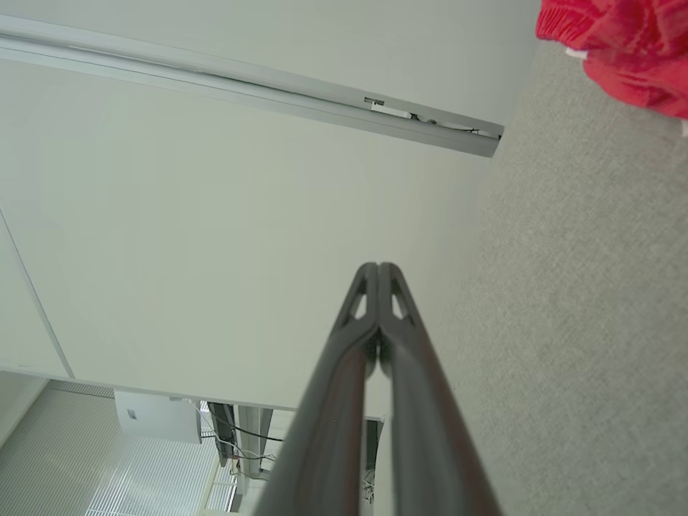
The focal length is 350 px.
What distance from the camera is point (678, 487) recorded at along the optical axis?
11.3 centimetres

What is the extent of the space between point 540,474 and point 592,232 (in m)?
0.141

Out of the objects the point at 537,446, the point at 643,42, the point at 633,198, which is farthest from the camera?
the point at 537,446

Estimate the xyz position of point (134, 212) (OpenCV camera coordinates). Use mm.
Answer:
(-461, -102, 818)

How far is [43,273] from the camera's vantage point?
0.965 metres

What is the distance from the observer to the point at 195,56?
0.606 metres

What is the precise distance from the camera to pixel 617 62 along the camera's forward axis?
0.426ft

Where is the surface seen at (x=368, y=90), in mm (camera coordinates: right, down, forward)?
(42, -288, 596)

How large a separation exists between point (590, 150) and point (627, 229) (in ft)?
0.199

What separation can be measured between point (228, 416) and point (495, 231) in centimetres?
135.8

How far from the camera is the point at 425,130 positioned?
24.60 inches

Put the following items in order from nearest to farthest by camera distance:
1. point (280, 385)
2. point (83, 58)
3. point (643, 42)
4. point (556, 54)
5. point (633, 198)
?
1. point (643, 42)
2. point (633, 198)
3. point (556, 54)
4. point (83, 58)
5. point (280, 385)

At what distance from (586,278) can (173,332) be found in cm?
108.8

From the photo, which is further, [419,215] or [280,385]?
[280,385]

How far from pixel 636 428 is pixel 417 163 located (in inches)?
23.09

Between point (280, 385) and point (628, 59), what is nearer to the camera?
point (628, 59)

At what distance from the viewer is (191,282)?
92.5 centimetres

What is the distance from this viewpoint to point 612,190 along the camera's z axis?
0.166m

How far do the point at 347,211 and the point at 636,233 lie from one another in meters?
0.614

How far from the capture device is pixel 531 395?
206mm

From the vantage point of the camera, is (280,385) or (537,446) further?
(280,385)

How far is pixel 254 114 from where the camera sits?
2.140 ft

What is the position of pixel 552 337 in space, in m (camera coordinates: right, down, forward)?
(0.123, 0.047, 0.195)
